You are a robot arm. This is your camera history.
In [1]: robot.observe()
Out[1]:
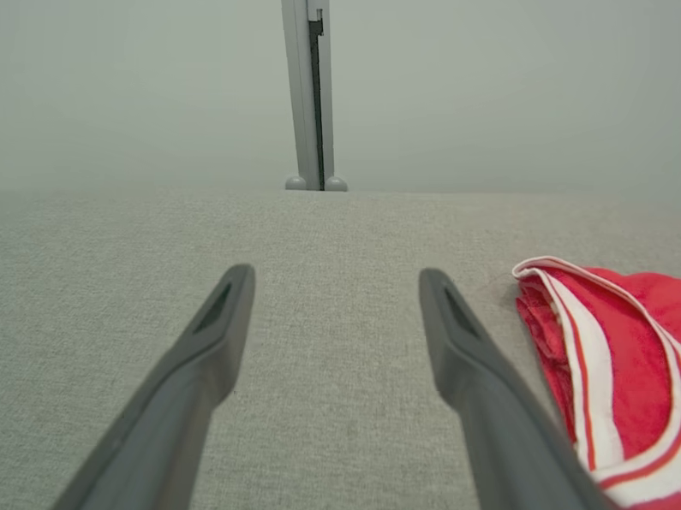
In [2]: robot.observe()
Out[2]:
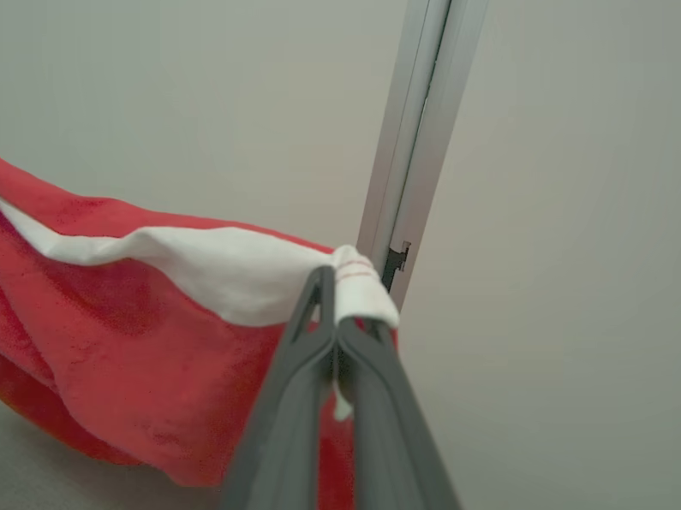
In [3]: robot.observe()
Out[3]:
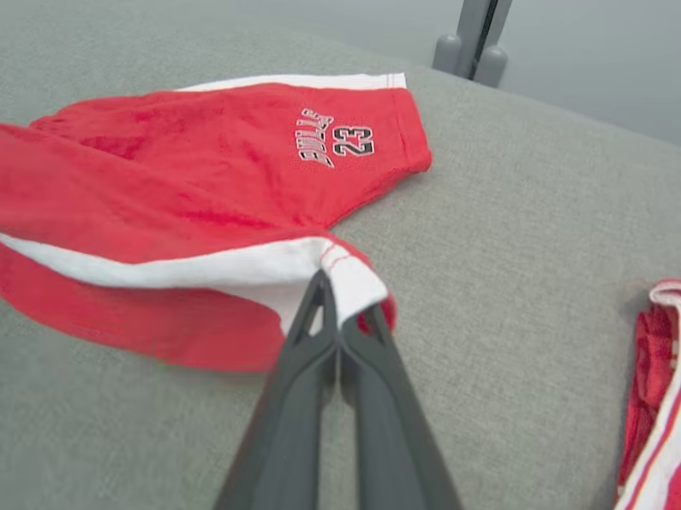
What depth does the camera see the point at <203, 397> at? 23 centimetres
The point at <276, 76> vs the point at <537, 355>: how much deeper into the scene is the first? 14 centimetres
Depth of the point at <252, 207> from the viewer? 28 centimetres
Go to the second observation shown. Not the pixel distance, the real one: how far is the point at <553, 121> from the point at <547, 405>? 31 centimetres
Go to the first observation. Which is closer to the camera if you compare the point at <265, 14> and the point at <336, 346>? The point at <336, 346>
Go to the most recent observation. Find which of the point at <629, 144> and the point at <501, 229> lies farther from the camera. The point at <629, 144>
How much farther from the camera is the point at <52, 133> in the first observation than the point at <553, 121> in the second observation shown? 37 centimetres
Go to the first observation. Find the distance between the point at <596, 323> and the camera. 23 centimetres
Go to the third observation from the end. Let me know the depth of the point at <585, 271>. 26 centimetres
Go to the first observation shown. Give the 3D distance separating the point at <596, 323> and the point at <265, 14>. 59 centimetres
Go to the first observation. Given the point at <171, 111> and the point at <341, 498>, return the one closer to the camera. The point at <341, 498>
